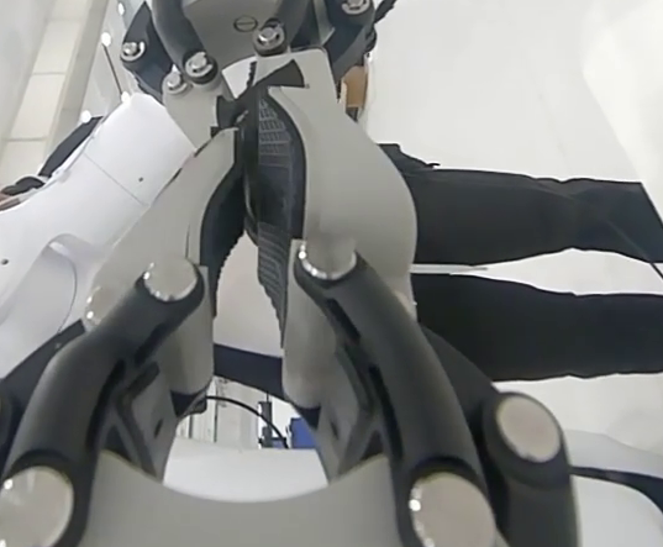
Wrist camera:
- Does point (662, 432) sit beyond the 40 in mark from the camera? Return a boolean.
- true
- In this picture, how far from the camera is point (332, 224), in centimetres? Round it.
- It's roughly 10 cm from the lens.
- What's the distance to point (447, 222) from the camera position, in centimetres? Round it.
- I'd estimate 97 cm.
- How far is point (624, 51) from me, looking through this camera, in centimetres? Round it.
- Maybe 46 cm.
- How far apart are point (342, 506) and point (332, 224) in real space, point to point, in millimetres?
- It's about 46 mm.
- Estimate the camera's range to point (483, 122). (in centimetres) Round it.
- Depth: 232 cm.
